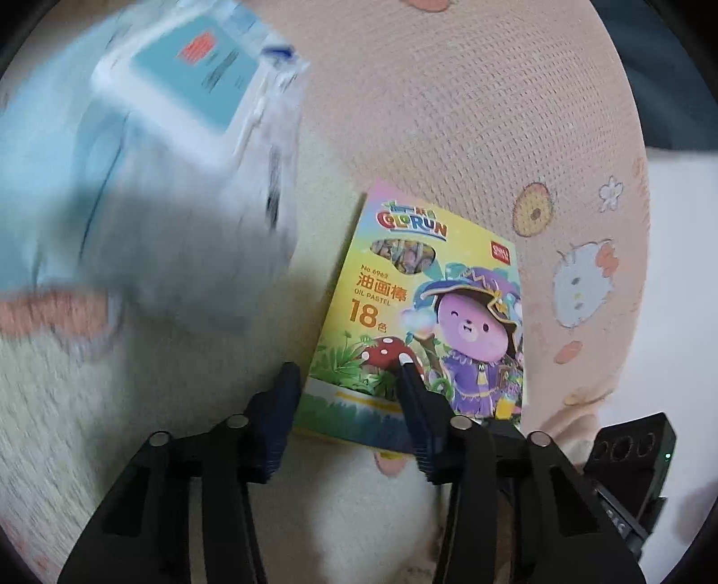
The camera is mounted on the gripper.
Q1. Hey, which is nearer the camera, the spot at 501,279 or the spot at 205,445?
A1. the spot at 205,445

Q2. What's the range from the camera to the spot at 468,380?
A2. Depth: 5.4 inches.

Q3. Which is nearest the camera out of the spot at 166,435 and the spot at 454,241?
A3. That's the spot at 166,435.

Q4. Can you tell how far the spot at 150,421 is from the camera?
A4. It's about 2.9 inches away.

Q5. Give me the depth of the spot at 456,255.
A5. Close to 6.8 inches.

Q6. Find the distance between the spot at 150,421 and the spot at 166,435.
A6. Estimated: 0.7 inches.

